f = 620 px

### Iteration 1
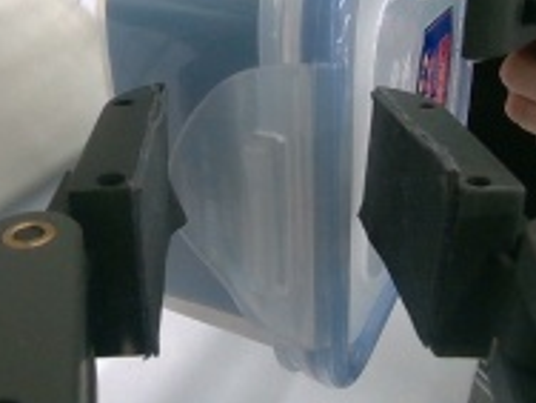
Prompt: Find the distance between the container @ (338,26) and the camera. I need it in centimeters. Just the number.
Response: 10.9

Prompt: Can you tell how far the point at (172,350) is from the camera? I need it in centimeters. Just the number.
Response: 33.3


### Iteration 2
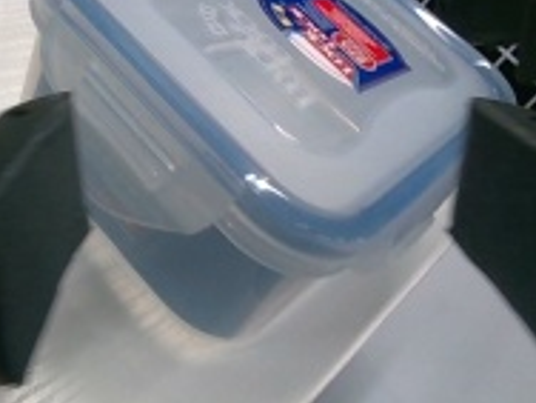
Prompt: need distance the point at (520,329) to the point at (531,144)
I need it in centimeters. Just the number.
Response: 50.8

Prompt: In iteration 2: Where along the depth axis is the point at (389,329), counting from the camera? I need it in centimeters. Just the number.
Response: 47.6

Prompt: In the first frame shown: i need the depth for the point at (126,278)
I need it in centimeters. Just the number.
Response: 8.3

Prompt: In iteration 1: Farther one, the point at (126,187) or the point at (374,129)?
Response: point at (374,129)

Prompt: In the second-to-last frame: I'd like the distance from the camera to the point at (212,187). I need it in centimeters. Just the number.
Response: 14.7

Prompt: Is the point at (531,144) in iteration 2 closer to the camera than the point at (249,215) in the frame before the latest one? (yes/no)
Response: yes

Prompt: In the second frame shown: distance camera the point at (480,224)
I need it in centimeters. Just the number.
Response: 10.4

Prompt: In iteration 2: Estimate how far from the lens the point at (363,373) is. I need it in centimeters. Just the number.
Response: 43.7

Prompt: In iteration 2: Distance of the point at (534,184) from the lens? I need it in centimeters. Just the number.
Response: 9.1

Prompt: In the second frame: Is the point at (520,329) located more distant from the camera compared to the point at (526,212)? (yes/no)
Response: yes

